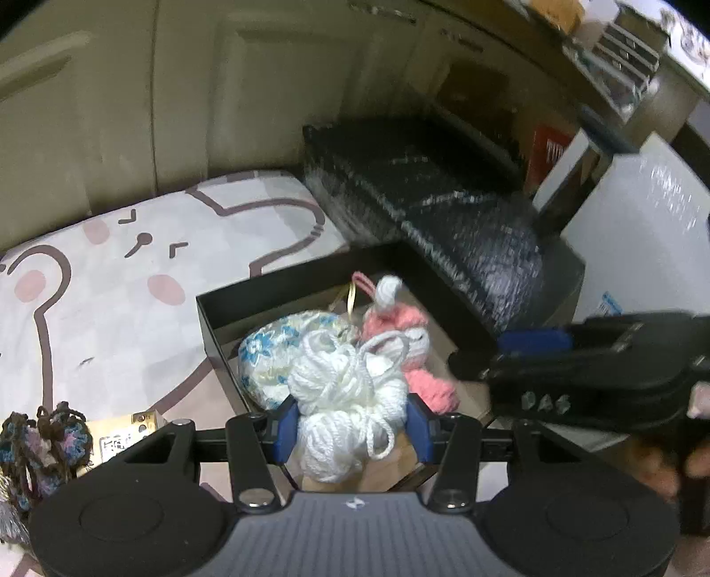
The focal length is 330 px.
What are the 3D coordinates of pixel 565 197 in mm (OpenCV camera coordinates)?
(336, -202, 421)

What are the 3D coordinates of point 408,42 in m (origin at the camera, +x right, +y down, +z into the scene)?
(0.076, -0.399, 0.338)

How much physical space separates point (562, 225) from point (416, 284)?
0.31m

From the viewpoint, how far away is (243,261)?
12.64 inches

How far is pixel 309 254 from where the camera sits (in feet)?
1.16

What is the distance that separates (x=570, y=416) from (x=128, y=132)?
435 millimetres

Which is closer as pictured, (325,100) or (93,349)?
(93,349)

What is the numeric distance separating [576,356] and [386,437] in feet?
0.29

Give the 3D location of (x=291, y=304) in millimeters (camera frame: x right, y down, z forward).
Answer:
(-53, -17, 277)

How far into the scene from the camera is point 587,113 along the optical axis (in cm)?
30.9

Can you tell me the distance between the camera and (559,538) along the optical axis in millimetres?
42

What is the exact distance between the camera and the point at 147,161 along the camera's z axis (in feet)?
0.98

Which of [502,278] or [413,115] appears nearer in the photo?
[502,278]

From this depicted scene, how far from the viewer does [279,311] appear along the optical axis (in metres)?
0.28

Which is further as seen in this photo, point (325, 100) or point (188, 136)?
point (325, 100)

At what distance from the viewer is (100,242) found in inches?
10.93

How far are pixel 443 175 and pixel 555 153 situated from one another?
0.833ft

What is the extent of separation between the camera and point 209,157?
0.35m

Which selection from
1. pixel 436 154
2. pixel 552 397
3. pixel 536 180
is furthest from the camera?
pixel 536 180

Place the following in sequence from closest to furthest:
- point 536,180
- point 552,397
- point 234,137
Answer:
point 552,397 → point 234,137 → point 536,180

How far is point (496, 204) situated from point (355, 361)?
33.1 centimetres

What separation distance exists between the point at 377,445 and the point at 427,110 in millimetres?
490

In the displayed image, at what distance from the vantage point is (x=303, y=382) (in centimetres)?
13.2
